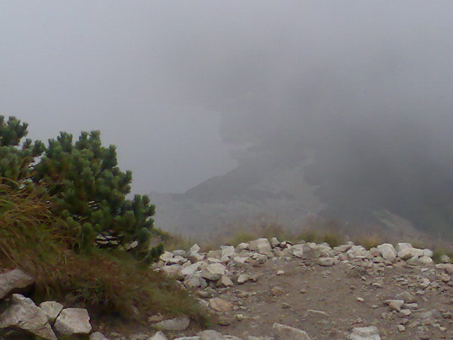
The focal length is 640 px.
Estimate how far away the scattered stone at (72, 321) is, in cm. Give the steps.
Endpoints: (53, 324), (92, 324)
Physical size ≈ 36.9 cm
Size in the image = 92 - 53 = 39 px
Distance = focal length * physical size / size in the image = 640 * 36.9 / 39 = 605.5 cm
